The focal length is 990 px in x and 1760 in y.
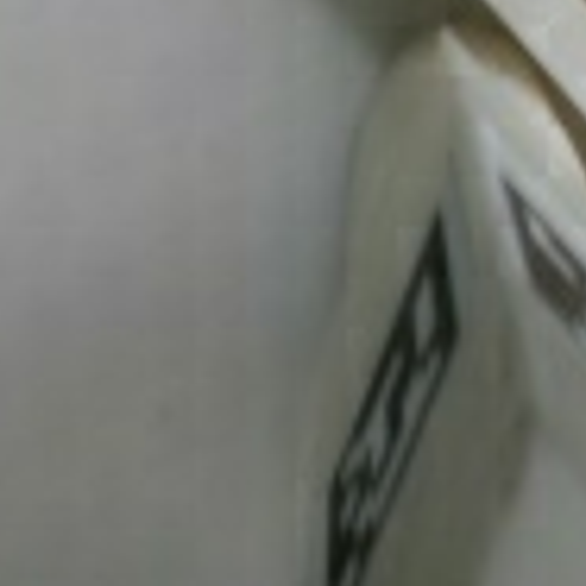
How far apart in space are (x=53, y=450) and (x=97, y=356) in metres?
0.011

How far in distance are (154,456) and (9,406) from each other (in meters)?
0.021

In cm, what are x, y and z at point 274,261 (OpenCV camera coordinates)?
(-0.3, -0.3, 14.7)

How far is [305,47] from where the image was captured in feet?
0.463

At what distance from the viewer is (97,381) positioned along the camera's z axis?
0.500ft

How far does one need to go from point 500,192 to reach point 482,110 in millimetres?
14

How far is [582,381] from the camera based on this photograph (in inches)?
2.67

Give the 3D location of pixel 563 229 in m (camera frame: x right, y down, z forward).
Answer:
(0.026, -0.003, 0.094)

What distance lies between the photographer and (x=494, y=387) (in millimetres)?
64

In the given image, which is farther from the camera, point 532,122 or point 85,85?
point 85,85

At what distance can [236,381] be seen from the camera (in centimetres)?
15.1

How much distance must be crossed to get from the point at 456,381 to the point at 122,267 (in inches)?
3.35

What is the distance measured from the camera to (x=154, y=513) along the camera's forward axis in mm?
155

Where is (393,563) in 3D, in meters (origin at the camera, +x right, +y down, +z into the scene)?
(0.007, 0.011, 0.072)

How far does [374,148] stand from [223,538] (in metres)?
0.045

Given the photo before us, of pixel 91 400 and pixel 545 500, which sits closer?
pixel 545 500

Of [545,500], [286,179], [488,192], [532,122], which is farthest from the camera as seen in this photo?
[286,179]

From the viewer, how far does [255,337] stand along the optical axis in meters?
0.149

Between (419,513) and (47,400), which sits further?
(47,400)

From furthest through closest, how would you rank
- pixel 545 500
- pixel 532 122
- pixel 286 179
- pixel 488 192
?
1. pixel 286 179
2. pixel 532 122
3. pixel 488 192
4. pixel 545 500

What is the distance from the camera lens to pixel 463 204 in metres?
0.086

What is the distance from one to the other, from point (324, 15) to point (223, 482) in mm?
43

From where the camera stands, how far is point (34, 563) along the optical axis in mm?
158
